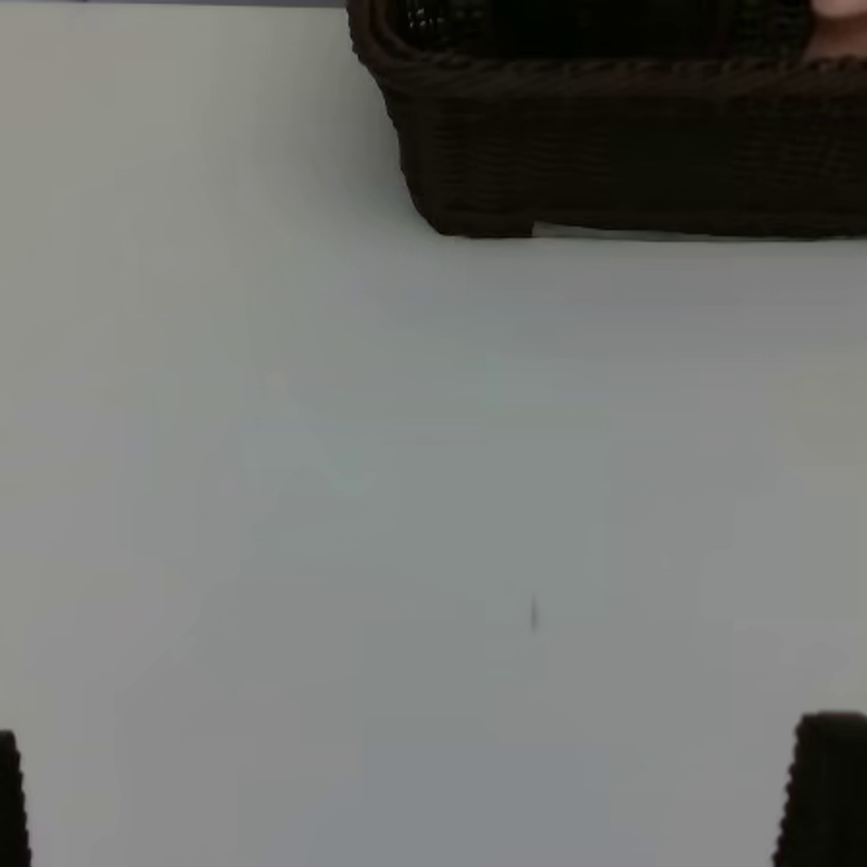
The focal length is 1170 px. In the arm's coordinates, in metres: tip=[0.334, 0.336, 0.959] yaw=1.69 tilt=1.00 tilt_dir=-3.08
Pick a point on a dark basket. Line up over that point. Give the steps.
Dark basket: at (672, 146)
Going straight down, the gripper lands: below the picture
Offset right in the picture ≈ 0.136 m
Offset up in the picture ≈ 0.327 m
Picture right, in the arm's axes = (cos(yaw), sin(yaw)) = (cos(1.69), sin(1.69)) = (-0.119, 0.993)
Picture up, in the arm's axes = (-sin(yaw), cos(yaw)) = (-0.993, -0.119)
Move = offset right * picture right + offset up * picture up = 0.136 * (-0.119, 0.993) + 0.327 * (-0.993, -0.119) = (-0.341, 0.096) m
Goal = tip + move = (0.334, 0.336) + (-0.341, 0.096) = (-0.007, 0.432) m
Distance to move = sqrt((-0.341)^2 + 0.096^2) = 0.354 m
Lined up already (within 0.02 m)? 0.354 >= 0.02, so no
